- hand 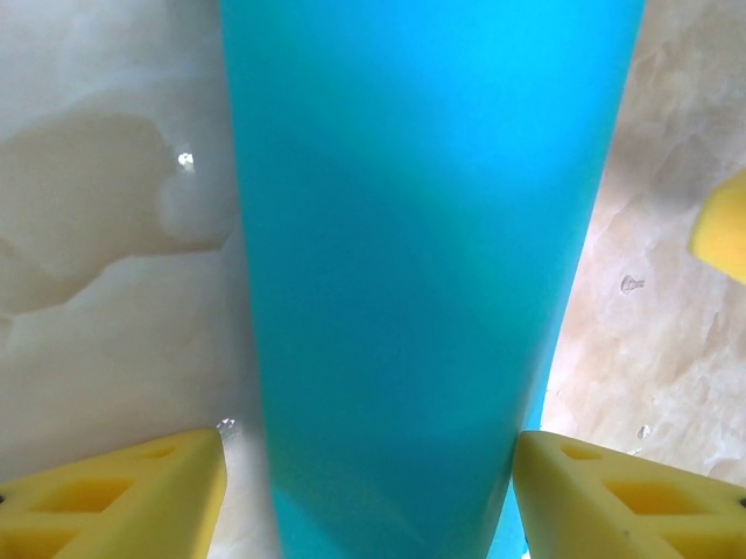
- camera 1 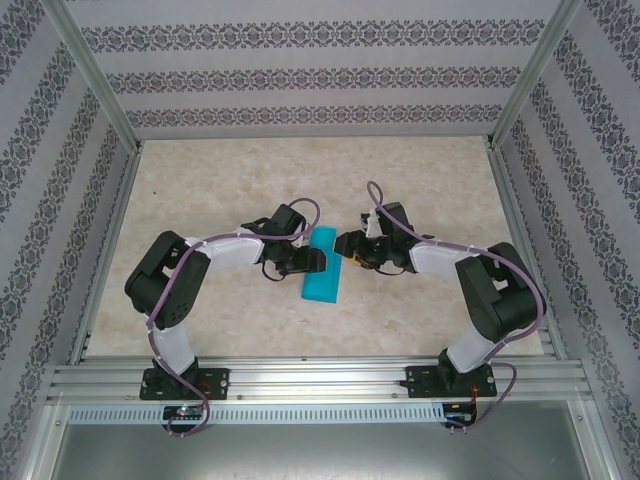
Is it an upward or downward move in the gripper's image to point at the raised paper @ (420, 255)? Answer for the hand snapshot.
Camera frame says up.
